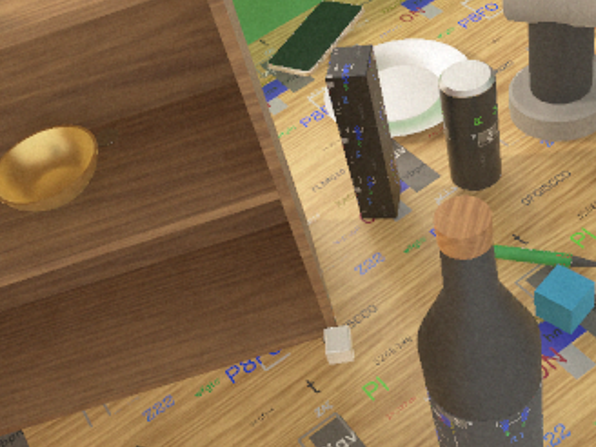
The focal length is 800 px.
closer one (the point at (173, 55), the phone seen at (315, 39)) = point at (173, 55)
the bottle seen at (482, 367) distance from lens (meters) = 0.466
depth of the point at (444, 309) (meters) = 0.464
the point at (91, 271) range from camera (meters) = 0.849
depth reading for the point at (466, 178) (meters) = 0.816
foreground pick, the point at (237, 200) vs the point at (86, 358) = point at (237, 200)
